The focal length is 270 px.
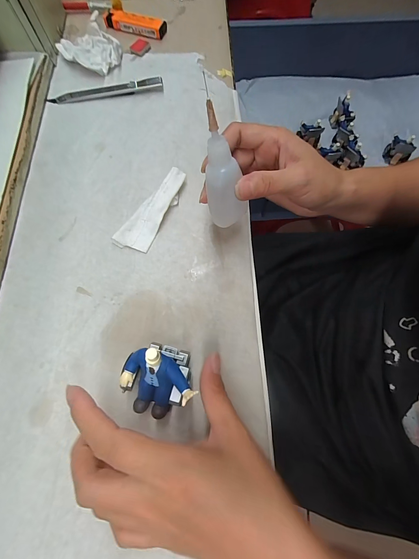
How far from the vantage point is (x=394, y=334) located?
240 millimetres

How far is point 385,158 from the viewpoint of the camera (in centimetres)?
57.9

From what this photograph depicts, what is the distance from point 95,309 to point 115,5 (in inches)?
16.31

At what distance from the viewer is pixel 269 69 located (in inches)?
24.75

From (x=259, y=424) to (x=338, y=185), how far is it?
20.2 centimetres

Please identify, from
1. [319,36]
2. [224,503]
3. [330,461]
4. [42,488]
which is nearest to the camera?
[224,503]

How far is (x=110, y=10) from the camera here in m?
0.35

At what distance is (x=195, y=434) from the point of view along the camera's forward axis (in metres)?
0.20

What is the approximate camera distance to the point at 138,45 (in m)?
0.35

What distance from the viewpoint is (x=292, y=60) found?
617 mm

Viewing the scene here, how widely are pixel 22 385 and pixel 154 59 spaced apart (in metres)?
0.39

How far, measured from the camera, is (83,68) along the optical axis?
12.79 inches

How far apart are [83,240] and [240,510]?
0.778 ft

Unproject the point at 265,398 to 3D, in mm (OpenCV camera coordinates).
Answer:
(43, 93, 209)

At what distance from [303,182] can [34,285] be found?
0.810ft

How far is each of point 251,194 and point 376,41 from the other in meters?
0.70

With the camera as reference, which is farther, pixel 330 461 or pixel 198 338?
pixel 330 461

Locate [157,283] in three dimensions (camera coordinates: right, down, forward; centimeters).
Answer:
(-4.7, 0.4, 24.0)

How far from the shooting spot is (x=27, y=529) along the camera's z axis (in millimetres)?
184

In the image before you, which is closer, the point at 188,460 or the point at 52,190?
the point at 188,460

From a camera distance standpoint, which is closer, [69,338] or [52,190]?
[69,338]

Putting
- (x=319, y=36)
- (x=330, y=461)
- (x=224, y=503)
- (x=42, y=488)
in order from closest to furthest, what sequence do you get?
(x=224, y=503)
(x=42, y=488)
(x=330, y=461)
(x=319, y=36)

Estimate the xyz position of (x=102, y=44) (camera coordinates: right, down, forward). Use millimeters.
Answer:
(-136, -299, 341)
